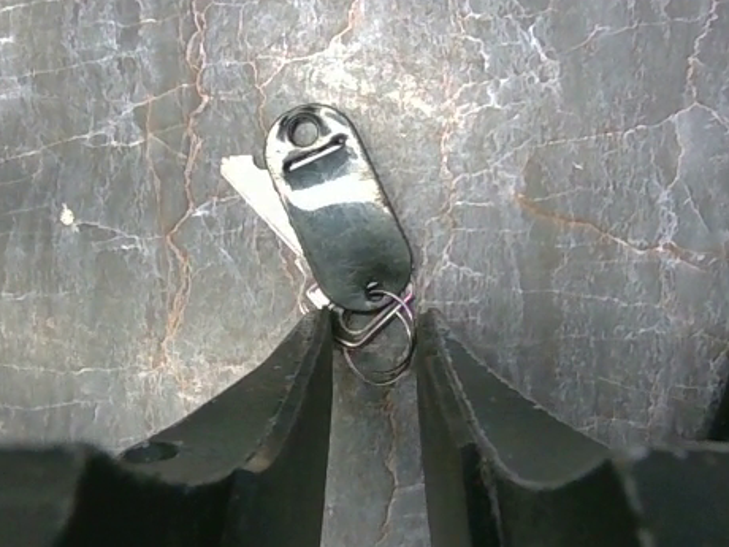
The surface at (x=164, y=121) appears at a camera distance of 15.9 centimetres.
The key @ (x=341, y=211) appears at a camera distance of 15.0 centimetres.
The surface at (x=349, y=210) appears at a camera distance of 15.0 centimetres.
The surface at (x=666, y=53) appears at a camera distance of 14.4 centimetres.
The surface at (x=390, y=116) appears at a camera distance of 15.2 centimetres.
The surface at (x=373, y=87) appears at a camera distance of 15.3 centimetres.
